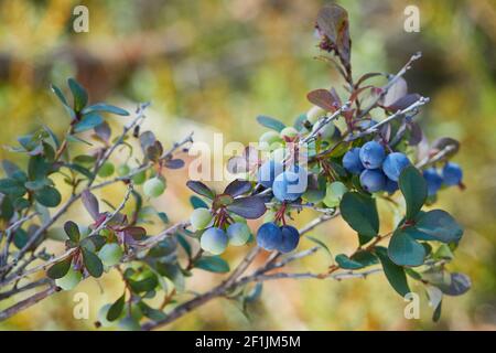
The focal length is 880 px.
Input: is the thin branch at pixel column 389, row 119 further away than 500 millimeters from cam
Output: no
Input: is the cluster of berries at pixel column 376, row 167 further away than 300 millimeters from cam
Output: no
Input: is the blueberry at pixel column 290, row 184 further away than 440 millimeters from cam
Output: no
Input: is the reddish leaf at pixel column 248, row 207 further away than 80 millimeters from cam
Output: yes
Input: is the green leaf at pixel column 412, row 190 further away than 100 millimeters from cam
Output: yes
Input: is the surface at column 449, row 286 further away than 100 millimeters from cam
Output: yes
